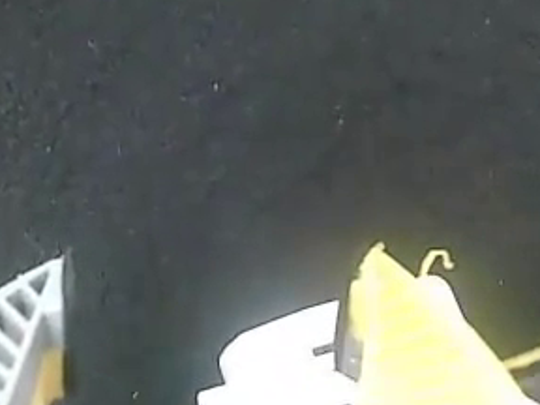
the depth at the spot at pixel 477,120? 23.5 cm
Who's farther from the camera here, the spot at pixel 197,180 or the spot at pixel 15,370? the spot at pixel 197,180
What's the distance from my viewpoint to the spot at pixel 51,49? 21.0 cm
For this photo, is the spot at pixel 19,372 or the spot at pixel 293,90 closer to the camera? the spot at pixel 19,372
What is the direct line distance between the spot at pixel 197,180 and the spot at pixel 51,49? 5.1 cm
How much distance separates the camera from the spot at pixel 261,317? 19.9 cm
Straight-line distance, the spot at pixel 19,372 to the spot at pixel 293,90? 14.0 cm
what's the real distance the spot at pixel 477,120 to the spot at pixel 15,370 16.6 cm
